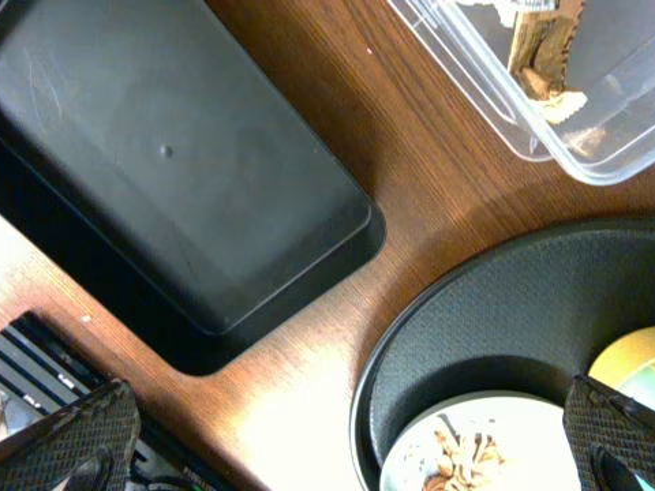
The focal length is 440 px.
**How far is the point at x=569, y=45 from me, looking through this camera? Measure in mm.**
Its depth is about 230 millimeters.

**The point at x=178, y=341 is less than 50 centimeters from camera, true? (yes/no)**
Yes.

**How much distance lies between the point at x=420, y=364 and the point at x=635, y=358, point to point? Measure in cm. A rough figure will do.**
They're about 15 centimeters apart.

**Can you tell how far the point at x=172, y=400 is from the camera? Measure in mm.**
About 384 millimeters.

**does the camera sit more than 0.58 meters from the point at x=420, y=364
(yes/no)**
No.

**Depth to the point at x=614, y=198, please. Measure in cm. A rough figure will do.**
Its depth is about 28 centimeters.

